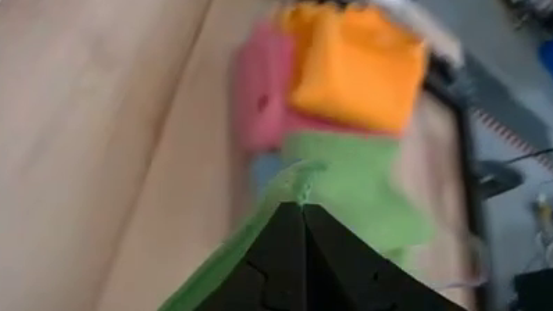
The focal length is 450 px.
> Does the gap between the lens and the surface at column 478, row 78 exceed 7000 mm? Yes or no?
no
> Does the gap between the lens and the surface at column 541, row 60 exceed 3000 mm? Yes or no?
yes
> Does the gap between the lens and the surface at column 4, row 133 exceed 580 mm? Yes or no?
no
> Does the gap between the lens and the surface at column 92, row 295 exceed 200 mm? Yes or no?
yes
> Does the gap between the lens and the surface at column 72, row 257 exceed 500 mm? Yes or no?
no
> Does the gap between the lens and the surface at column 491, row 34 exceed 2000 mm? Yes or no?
yes
